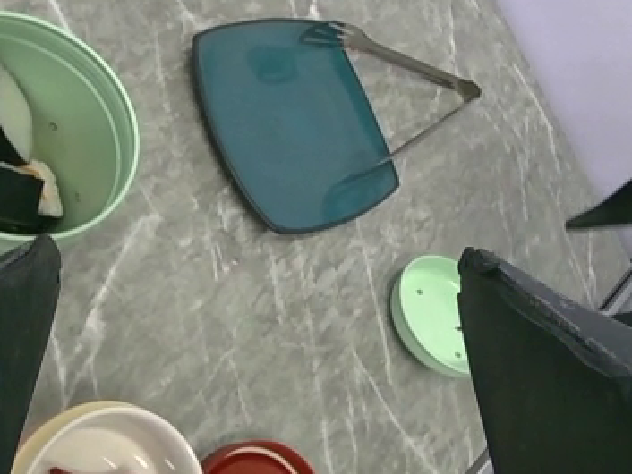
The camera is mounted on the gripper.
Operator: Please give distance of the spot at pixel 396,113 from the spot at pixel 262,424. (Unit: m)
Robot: The actual distance between the spot at pixel 396,113 and the spot at pixel 262,424 is close to 0.351 meters.
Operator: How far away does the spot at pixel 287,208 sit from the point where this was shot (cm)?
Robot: The spot at pixel 287,208 is at a depth of 54.9 centimeters.
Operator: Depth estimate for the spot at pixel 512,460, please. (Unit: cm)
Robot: The depth of the spot at pixel 512,460 is 12.0 centimeters.
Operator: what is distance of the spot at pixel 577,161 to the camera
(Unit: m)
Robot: Looking through the camera, the spot at pixel 577,161 is about 0.937 meters away.
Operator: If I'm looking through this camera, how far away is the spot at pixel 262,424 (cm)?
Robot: Along the camera's viewing axis, the spot at pixel 262,424 is 50.3 centimeters out.
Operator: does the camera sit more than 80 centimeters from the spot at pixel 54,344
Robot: nope
